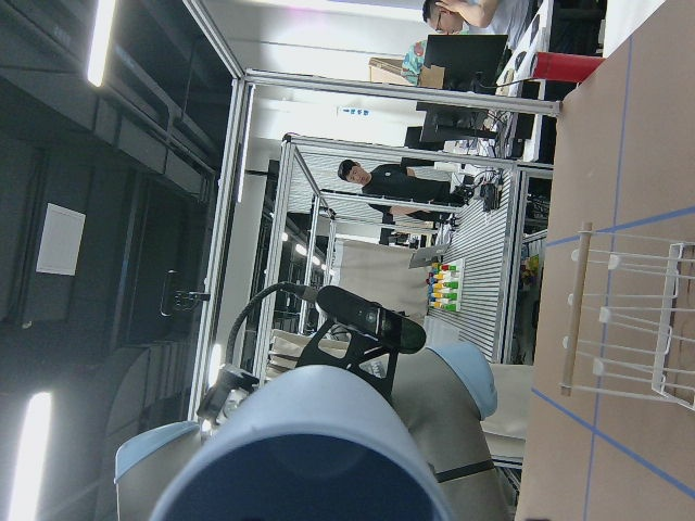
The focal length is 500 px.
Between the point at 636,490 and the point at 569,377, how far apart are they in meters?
0.269

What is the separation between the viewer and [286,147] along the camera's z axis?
212.9 cm

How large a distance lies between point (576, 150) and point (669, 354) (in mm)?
652

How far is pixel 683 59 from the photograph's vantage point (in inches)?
32.10

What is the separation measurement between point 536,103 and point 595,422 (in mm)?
848

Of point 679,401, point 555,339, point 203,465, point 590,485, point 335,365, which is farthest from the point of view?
point 555,339

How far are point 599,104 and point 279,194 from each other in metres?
1.321

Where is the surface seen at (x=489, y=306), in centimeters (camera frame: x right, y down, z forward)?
(58.8, 19.9, 208.4)

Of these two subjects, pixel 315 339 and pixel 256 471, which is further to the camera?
pixel 315 339

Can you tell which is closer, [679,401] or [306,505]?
[306,505]

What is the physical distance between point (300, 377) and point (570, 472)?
109.9cm

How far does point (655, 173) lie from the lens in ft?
2.844

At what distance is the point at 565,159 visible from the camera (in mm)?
1324

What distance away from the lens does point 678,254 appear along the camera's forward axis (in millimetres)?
768

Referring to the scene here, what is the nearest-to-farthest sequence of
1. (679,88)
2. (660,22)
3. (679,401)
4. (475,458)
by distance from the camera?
(475,458), (679,401), (679,88), (660,22)

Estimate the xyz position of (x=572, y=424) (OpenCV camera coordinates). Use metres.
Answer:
(0.485, 0.359, 1.079)

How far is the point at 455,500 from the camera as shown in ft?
1.316

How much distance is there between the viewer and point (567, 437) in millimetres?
1102

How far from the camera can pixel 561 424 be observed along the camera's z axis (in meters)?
1.137

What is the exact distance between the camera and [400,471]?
7.98 inches

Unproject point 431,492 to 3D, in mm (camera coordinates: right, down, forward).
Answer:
(24, 68, 146)

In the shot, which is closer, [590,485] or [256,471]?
[256,471]

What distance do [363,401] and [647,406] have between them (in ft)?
2.704
